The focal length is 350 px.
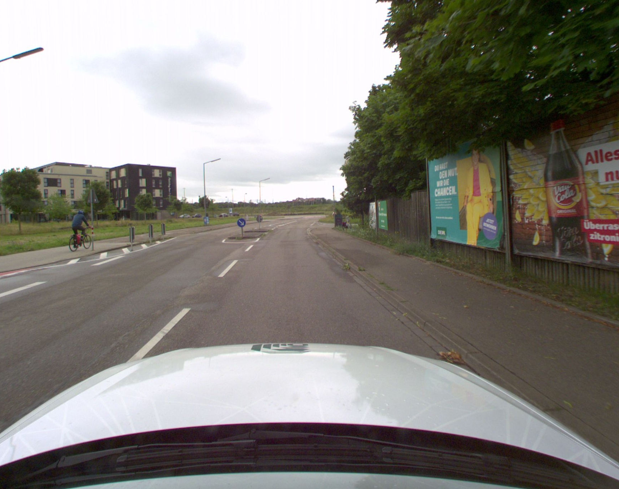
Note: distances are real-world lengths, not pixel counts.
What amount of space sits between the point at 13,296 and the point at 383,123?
8.21 meters

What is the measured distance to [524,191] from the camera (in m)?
6.89

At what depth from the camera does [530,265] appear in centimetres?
721

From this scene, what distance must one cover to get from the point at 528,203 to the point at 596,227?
1.32 metres

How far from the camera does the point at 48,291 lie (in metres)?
7.19

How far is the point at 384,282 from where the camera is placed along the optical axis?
7.36m

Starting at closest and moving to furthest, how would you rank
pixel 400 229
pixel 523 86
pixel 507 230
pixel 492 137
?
pixel 523 86
pixel 492 137
pixel 507 230
pixel 400 229

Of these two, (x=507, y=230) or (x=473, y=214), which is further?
(x=473, y=214)

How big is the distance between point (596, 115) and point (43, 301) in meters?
9.73

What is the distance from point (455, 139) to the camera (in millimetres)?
6353

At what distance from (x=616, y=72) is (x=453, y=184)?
6863 millimetres

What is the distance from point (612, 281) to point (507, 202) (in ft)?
7.30

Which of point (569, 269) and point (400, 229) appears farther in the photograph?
point (400, 229)

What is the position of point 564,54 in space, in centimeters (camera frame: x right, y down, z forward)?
(158, -118, 226)

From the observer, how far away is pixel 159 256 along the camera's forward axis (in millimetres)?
13198

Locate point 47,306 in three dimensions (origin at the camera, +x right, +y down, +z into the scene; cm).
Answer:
(-466, 109, 585)

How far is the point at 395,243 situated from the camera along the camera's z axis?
45.4 ft

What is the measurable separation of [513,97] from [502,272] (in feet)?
12.0

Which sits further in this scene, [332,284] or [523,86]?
[332,284]

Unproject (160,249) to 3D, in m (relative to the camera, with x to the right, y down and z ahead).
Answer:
(-7.40, 0.24, 16.56)

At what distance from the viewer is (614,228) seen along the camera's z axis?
529 centimetres

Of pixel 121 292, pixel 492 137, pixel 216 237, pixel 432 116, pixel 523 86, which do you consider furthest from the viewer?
pixel 216 237

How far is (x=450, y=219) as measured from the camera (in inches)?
390
